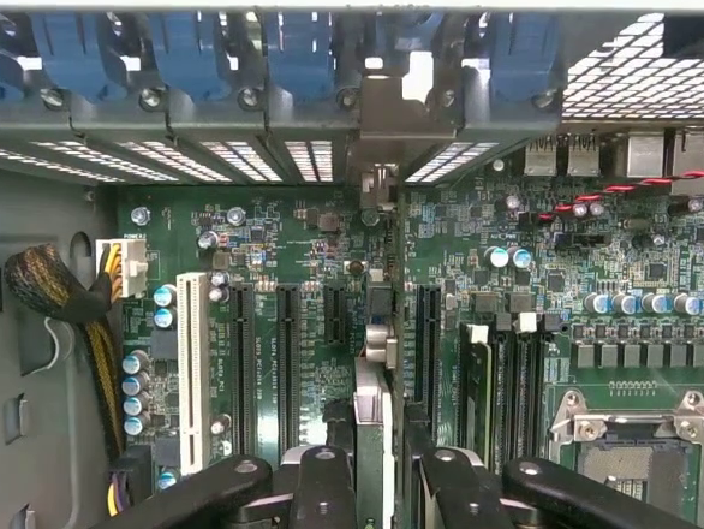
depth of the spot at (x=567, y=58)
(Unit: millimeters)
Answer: ~88 mm
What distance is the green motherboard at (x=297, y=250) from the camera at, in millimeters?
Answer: ~208 mm
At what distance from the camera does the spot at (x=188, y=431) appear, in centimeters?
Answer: ~19.7 cm
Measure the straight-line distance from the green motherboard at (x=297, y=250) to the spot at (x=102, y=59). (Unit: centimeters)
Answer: ~12.9 cm
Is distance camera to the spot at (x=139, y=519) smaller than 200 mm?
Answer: yep
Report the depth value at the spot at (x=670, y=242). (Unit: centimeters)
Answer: ~21.3 cm
